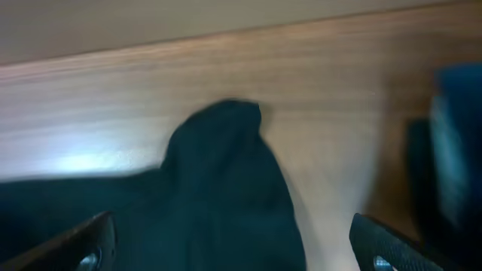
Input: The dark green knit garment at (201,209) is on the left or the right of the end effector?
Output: left
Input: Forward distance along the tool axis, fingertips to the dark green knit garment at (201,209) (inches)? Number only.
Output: 6.0
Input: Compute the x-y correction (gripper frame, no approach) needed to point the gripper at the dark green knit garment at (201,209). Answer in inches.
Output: 1.8 left / 5.0 down
